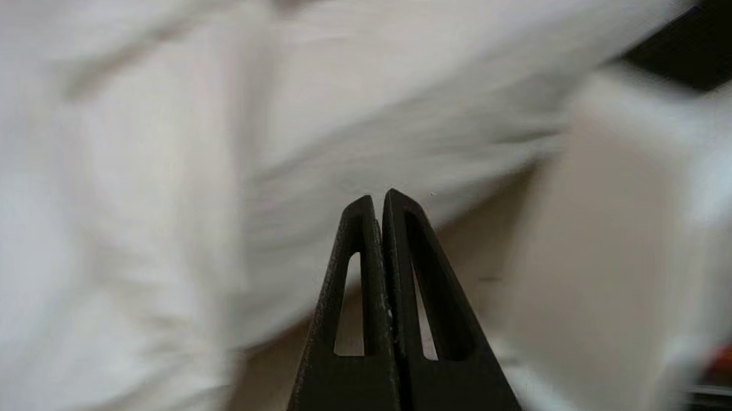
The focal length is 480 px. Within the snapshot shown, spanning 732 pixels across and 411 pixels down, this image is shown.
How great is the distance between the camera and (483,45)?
26.59 inches

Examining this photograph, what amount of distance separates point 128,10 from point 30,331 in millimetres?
297

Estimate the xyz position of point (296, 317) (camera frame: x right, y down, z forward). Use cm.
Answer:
(-9.1, 14.8, 62.4)

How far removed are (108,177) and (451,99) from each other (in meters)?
0.44

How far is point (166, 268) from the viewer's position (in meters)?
0.34

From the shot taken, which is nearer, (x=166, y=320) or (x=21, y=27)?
(x=166, y=320)

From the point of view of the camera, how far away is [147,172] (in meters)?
0.37

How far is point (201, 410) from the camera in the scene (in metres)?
0.35

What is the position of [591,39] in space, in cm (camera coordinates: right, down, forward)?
(34.9, -25.7, 77.7)

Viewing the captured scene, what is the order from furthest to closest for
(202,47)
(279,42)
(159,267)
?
(279,42), (202,47), (159,267)

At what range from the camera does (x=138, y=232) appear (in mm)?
344

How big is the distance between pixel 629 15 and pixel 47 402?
933 millimetres

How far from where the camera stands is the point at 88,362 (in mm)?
351

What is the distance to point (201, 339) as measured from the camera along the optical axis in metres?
0.34

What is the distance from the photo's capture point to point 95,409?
14.18 inches

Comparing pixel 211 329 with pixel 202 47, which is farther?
pixel 202 47

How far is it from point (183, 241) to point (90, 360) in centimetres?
11.9

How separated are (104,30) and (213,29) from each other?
115 mm

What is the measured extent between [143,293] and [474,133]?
498 millimetres

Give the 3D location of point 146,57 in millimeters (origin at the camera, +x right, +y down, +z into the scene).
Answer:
(-206, -139, 444)

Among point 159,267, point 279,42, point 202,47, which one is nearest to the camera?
point 159,267

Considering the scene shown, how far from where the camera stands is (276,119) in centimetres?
54.8

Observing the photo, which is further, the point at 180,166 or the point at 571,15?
the point at 571,15
